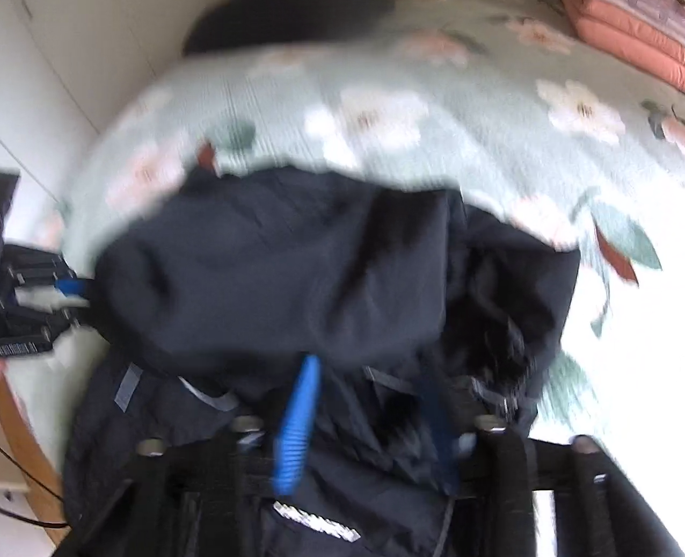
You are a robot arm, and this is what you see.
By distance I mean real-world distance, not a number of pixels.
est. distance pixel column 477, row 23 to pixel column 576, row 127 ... 407 millimeters.
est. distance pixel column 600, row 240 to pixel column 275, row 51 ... 690 millimeters.
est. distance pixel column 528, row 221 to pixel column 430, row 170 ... 133 millimeters.
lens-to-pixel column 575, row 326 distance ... 265 millimeters.
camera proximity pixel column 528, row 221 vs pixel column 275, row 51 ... Pixel column 528, row 221.
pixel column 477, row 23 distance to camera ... 563 millimeters.
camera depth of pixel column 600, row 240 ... 310 millimeters.
